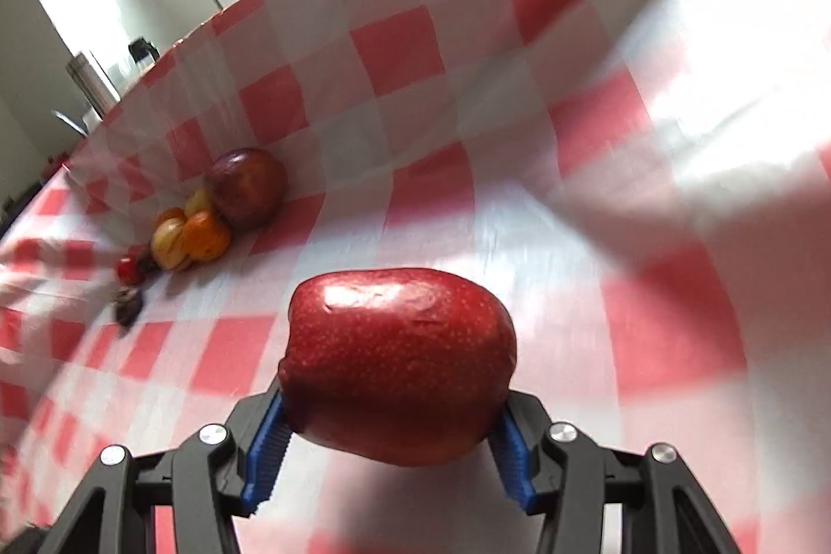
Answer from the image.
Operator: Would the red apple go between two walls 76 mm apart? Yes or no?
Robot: Yes.
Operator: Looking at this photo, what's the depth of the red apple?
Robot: 82 mm.
